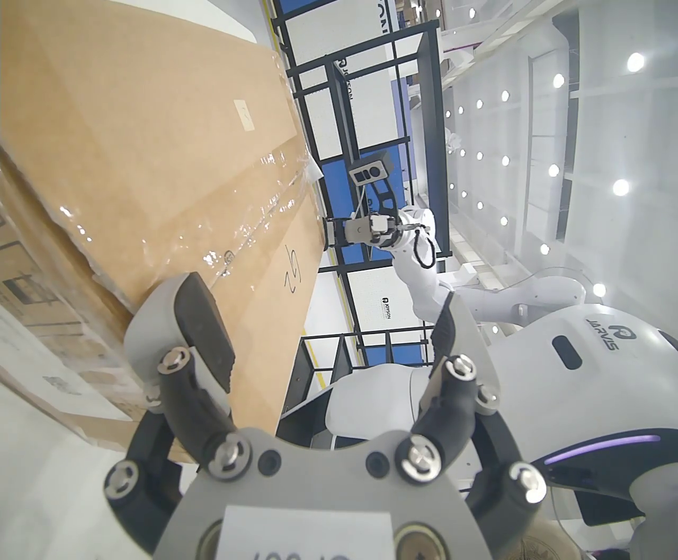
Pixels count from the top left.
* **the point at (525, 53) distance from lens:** 3.63 m
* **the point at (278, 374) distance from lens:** 0.19 m
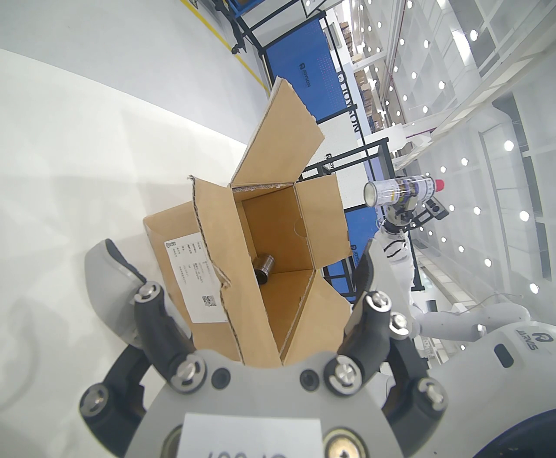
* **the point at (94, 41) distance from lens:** 0.91 m
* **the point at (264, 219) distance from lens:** 0.55 m
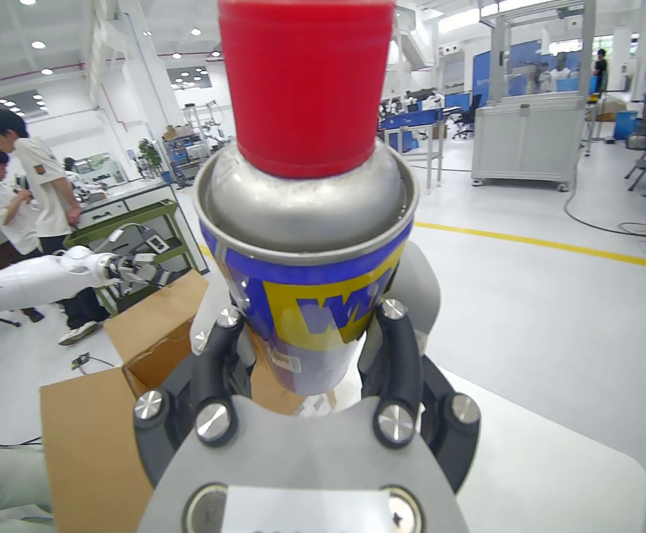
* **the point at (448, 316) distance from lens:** 1.34 m
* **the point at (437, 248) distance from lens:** 1.91 m
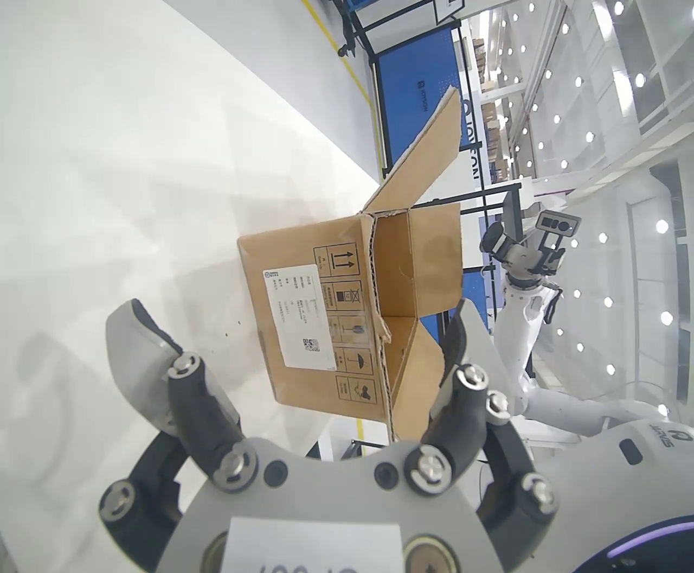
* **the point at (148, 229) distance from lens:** 0.22 m
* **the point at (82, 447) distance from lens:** 0.17 m
